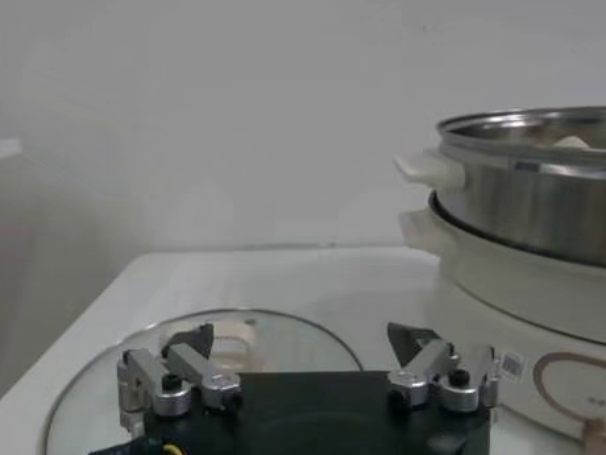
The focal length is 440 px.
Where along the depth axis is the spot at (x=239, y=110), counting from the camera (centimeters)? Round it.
66
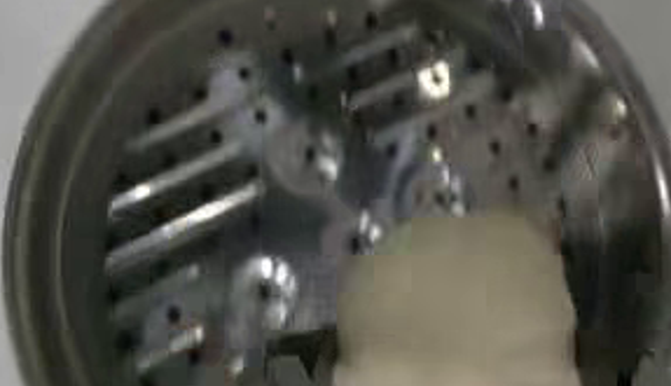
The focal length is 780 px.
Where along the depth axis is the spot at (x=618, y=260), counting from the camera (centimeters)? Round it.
37
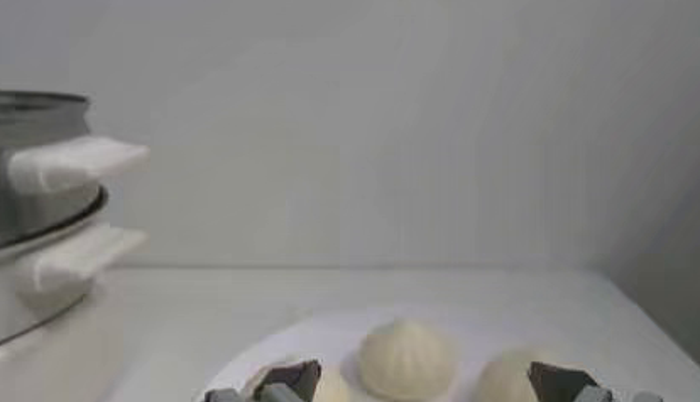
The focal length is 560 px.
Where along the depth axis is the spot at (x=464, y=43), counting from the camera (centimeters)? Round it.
61
